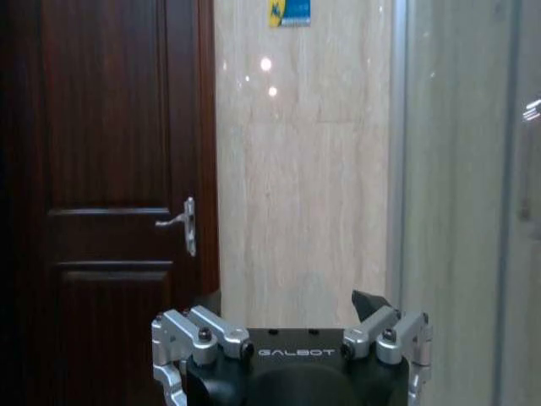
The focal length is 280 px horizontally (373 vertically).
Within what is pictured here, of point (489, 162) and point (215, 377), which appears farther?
point (489, 162)

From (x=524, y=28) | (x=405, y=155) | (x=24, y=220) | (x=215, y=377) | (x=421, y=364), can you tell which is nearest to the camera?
(x=215, y=377)

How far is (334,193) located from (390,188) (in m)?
0.154

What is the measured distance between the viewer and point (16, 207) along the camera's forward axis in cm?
93.1

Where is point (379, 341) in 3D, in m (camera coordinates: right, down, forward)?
(0.050, 0.049, 0.129)

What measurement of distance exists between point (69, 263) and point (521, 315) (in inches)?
46.88

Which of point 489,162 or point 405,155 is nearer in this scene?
point 489,162

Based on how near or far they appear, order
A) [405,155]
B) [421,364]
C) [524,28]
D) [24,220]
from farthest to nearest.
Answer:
[24,220] → [405,155] → [524,28] → [421,364]

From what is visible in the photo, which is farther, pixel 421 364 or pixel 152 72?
pixel 152 72

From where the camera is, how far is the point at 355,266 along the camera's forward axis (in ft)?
2.643

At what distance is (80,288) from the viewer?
945 mm

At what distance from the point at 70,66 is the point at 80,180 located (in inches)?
11.06

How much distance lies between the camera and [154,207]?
0.916 m

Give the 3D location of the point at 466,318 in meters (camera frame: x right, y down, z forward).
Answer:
(0.342, 0.154, 0.485)

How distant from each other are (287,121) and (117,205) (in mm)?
608

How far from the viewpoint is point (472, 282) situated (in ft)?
1.552

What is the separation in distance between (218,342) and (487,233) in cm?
47.7

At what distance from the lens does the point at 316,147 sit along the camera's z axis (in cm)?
79.1

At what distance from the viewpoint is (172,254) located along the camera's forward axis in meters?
0.920

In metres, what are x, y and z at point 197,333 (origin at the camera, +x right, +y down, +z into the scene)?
(-0.037, 0.048, 0.133)

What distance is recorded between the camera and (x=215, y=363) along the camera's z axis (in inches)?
4.87

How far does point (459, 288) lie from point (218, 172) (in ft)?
2.025

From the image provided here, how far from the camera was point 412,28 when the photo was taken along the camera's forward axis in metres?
0.719
